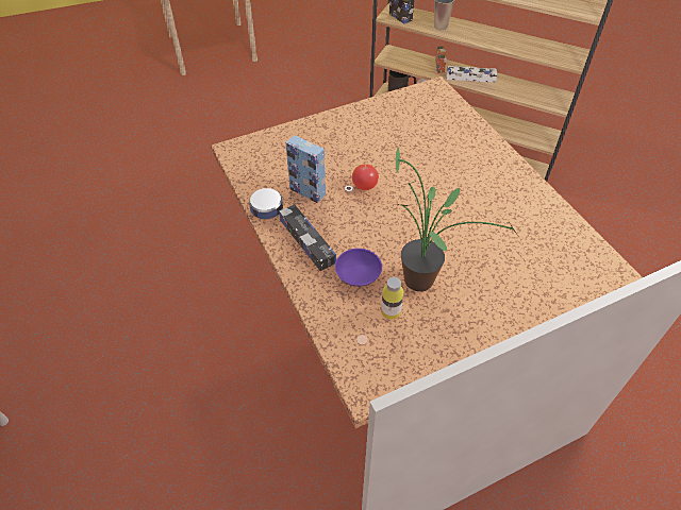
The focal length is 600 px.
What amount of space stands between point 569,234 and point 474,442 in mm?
566

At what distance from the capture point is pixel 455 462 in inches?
56.10

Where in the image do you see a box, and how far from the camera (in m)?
(305, 168), 1.502 m

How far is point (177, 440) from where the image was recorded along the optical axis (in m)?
1.88

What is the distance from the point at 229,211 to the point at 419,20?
1.08 metres

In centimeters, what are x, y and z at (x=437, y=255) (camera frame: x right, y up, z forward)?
(21.8, -0.1, 134.7)

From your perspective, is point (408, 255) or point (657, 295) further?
point (408, 255)

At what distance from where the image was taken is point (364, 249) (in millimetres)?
1436

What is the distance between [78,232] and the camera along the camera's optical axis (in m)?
2.43

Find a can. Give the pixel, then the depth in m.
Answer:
[265,203], 1.526 m

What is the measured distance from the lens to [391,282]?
1277 mm

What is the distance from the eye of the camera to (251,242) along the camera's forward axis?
239.3 centimetres

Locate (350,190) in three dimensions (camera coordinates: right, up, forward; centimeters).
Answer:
(2.7, 17.0, 158.9)

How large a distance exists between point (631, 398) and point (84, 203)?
2217 mm

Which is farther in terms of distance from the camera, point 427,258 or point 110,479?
point 110,479

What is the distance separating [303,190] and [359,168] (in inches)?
6.13

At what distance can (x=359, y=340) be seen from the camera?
130.9 centimetres

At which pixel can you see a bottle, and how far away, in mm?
(392, 299), 1286 mm

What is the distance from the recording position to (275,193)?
1548 mm

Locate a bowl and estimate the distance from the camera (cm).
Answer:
(358,267), 143.4 cm

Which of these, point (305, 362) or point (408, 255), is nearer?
point (408, 255)
